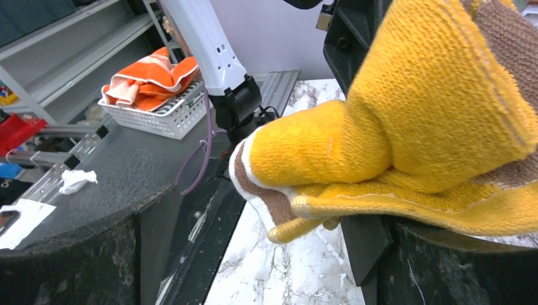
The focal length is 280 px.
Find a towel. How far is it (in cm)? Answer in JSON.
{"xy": [150, 82], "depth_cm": 68.3}
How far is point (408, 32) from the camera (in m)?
0.07
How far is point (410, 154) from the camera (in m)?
0.08
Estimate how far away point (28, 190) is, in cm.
66.6
